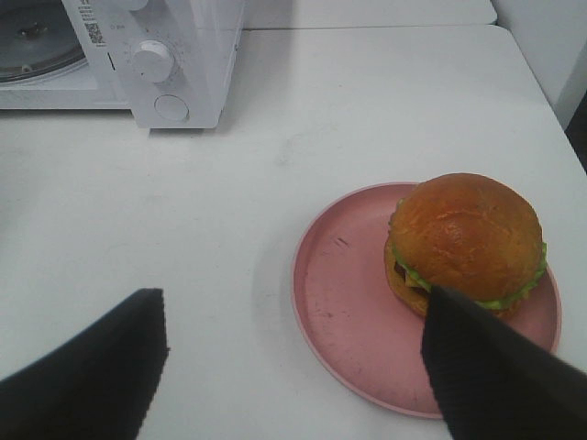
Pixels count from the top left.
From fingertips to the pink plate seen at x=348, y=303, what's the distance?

~10.6 in.

